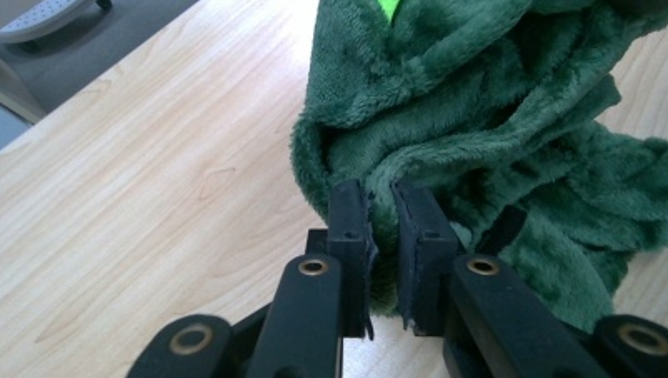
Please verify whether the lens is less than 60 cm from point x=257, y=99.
yep

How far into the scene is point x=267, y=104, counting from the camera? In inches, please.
10.7

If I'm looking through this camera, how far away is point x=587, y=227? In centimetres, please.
16.3

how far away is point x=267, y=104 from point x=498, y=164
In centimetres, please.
19.3

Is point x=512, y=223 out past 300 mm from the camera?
nope

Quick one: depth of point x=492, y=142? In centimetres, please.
10.0

